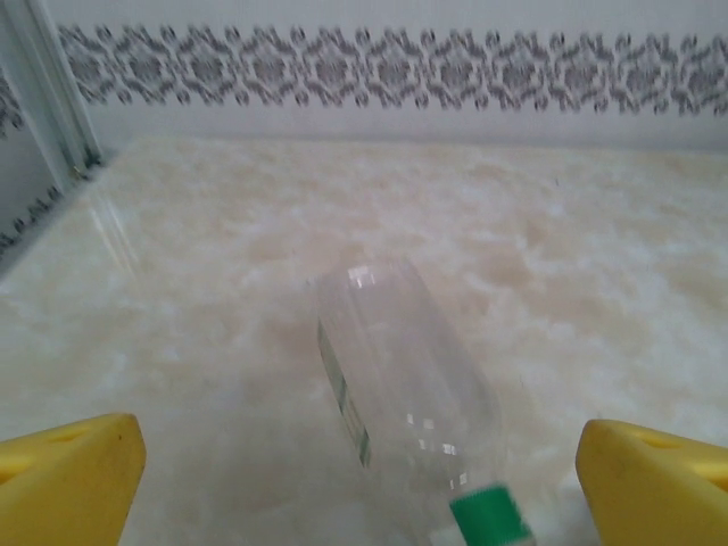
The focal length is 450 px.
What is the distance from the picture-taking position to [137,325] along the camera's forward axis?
275mm

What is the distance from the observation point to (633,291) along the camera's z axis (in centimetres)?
30.2

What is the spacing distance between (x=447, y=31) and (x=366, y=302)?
0.275 m

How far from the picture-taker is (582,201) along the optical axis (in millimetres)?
386

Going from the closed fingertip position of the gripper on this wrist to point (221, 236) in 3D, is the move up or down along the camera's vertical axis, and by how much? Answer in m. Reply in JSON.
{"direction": "up", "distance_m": 0.066}

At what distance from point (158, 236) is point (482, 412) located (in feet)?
0.870

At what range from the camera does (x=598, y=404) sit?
0.236 metres

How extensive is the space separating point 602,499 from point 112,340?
264 mm

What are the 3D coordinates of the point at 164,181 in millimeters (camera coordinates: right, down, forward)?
(-174, -86, 404)

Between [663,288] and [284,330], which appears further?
[663,288]

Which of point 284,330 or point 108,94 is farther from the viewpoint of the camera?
point 108,94

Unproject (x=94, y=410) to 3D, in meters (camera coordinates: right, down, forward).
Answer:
(-0.136, 0.069, 0.231)

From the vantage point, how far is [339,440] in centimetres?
22.0

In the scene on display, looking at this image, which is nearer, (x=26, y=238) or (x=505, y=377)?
(x=505, y=377)

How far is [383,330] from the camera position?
0.898 ft

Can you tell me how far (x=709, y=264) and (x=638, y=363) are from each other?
131 millimetres

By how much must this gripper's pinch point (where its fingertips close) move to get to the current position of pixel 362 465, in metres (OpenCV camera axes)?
(0.002, 0.055, 0.117)

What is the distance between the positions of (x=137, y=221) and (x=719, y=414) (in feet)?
1.328

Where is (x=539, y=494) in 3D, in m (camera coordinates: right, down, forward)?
(0.083, 0.099, 0.201)

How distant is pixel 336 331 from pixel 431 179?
20.2 centimetres

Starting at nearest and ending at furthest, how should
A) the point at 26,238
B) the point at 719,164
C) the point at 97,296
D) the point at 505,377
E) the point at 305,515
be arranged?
the point at 305,515
the point at 505,377
the point at 97,296
the point at 26,238
the point at 719,164

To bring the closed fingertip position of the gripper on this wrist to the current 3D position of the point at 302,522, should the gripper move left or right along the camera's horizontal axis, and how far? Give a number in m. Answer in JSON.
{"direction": "left", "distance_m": 0.024}

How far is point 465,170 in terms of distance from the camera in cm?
42.4

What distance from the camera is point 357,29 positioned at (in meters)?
0.404

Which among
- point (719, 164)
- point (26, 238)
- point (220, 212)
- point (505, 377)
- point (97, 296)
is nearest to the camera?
point (505, 377)

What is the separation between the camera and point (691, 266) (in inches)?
12.67

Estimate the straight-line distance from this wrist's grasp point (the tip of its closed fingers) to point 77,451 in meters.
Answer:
0.052
